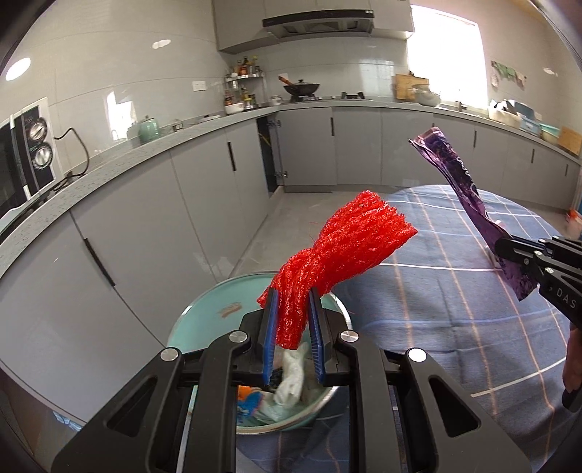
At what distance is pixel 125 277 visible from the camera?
1.594ft

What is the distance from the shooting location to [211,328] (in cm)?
30.9

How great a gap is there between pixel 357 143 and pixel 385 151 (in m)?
0.243

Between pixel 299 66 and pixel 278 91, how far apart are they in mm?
353

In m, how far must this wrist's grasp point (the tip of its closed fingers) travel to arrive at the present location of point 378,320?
0.130

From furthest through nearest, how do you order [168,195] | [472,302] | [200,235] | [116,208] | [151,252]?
[200,235]
[168,195]
[151,252]
[116,208]
[472,302]

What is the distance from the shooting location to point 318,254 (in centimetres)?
12.5

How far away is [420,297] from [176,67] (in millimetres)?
1859

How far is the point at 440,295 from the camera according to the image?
222 millimetres

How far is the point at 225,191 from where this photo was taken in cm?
100.1

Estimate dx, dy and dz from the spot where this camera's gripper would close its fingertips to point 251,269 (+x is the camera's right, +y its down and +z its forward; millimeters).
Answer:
(-219, 134, 1087)

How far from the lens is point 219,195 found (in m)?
0.959

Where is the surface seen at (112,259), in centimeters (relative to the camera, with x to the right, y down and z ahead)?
(-46.2, 5.3, 44.5)

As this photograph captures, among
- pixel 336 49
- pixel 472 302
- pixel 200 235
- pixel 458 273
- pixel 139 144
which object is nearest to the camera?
pixel 472 302

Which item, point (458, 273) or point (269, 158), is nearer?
point (458, 273)

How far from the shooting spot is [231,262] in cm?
110.5

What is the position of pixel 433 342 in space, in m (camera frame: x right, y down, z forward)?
(0.140, 0.102, 0.173)

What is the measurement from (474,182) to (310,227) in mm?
1575

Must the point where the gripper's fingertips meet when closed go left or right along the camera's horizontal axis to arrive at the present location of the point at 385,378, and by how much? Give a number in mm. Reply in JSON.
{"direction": "right", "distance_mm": 28}

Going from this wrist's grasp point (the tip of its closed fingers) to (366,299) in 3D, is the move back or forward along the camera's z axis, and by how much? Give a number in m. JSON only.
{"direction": "forward", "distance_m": 0.110}

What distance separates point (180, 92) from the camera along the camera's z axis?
1.231 meters

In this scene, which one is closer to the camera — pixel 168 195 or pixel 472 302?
pixel 472 302

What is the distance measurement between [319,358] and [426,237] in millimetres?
328

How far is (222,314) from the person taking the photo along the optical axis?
32.3 cm

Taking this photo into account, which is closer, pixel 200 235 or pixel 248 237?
pixel 200 235

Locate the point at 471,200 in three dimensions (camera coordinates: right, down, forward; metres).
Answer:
(0.174, -0.037, 0.163)

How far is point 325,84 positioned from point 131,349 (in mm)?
2396
